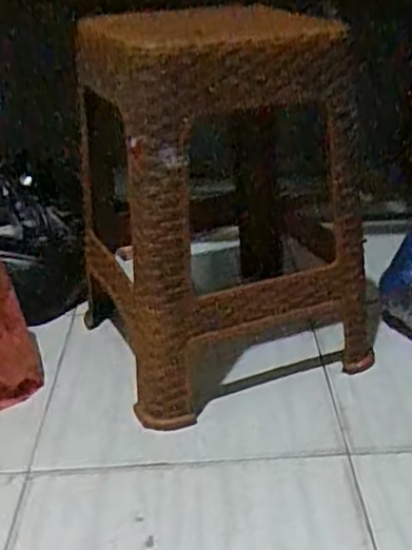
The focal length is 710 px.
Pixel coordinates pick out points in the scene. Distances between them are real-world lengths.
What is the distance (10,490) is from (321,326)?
0.518m

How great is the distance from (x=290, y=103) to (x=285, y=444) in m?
0.425

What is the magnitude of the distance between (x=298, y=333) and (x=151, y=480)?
14.48 inches

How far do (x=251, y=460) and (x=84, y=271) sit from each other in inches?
18.74

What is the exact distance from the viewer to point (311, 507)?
798 millimetres

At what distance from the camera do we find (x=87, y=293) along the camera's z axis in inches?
48.29

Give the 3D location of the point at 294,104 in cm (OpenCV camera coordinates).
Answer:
(9.5, -18.0, 77.3)

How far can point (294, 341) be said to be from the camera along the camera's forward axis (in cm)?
109.8

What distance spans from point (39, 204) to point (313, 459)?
1.939ft

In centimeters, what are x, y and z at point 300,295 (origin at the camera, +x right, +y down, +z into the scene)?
(13.5, 2.9, 100.2)

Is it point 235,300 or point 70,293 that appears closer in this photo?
point 235,300

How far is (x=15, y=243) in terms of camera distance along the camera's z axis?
1.234 meters

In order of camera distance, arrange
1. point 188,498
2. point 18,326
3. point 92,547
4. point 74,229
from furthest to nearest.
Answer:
point 74,229
point 18,326
point 188,498
point 92,547

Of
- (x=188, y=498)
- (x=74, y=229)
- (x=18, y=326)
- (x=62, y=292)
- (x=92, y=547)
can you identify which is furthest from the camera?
(x=62, y=292)

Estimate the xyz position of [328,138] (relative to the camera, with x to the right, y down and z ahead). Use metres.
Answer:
(0.143, -0.159, 0.841)

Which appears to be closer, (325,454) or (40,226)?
(325,454)

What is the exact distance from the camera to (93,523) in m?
0.776

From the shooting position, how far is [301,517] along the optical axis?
78.2cm

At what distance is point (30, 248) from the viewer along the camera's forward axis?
1226 mm

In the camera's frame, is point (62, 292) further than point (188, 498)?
Yes

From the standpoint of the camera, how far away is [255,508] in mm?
800

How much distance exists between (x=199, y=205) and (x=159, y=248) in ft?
0.292

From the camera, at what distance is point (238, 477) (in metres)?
0.851
